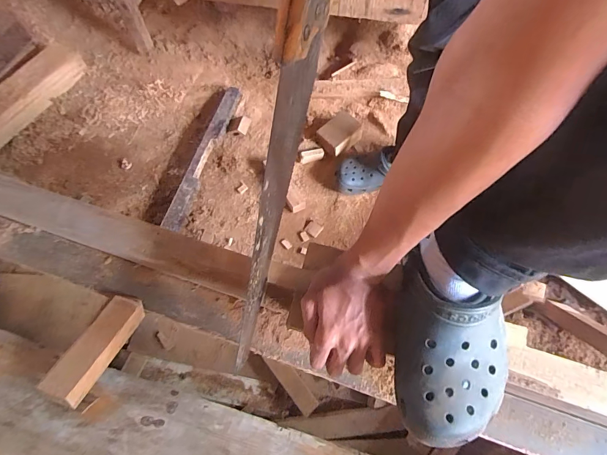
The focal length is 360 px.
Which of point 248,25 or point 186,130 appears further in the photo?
point 248,25

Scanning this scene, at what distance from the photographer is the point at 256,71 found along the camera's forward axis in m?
1.21

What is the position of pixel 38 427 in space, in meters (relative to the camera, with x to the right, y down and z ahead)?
(-0.340, 0.256, 0.453)

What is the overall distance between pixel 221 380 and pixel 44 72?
1161 mm

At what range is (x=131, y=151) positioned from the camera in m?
1.10

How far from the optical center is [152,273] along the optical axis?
615 mm

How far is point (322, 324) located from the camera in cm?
39.6

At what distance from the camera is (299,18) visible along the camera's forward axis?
0.27m

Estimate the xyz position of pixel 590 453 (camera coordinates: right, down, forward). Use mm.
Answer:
(404, 318, 506)

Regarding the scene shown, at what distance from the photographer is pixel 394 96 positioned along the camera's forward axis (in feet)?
3.54

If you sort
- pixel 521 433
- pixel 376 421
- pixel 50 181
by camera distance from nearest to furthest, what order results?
pixel 521 433 < pixel 376 421 < pixel 50 181

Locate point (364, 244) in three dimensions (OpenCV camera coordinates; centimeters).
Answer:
(5.8, 1.6, 33.8)

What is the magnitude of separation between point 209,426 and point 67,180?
0.92 meters

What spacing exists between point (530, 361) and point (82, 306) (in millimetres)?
1019

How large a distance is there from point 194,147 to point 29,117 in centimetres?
53.1

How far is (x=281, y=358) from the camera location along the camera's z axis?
0.55m

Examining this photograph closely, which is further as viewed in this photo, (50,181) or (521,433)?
(50,181)

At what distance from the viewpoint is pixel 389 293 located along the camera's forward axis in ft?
1.44

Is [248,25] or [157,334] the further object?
[248,25]

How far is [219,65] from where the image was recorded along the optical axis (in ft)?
3.91

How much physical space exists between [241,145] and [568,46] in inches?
40.01

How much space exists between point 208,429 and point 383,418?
1.492 ft

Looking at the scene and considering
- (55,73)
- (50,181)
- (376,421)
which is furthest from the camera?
(55,73)
